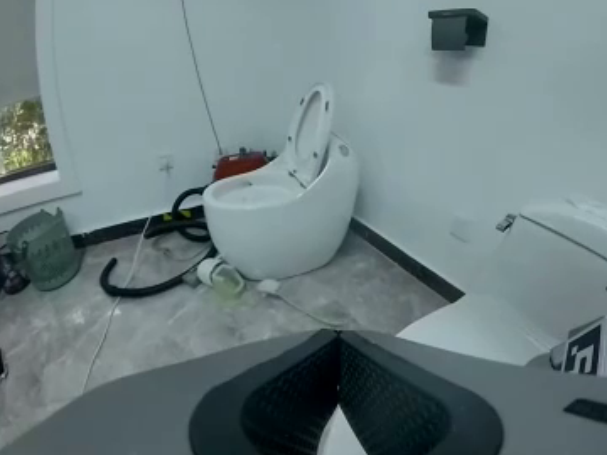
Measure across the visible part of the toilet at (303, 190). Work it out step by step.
Actual size ≈ 71.8 cm
Edge pixels: (228, 262), (349, 147)
Apparent size = √((349 − 228)² + (262 − 147)²) = 167 px
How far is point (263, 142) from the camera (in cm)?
167.2
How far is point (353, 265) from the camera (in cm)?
129.0
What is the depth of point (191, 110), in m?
1.349
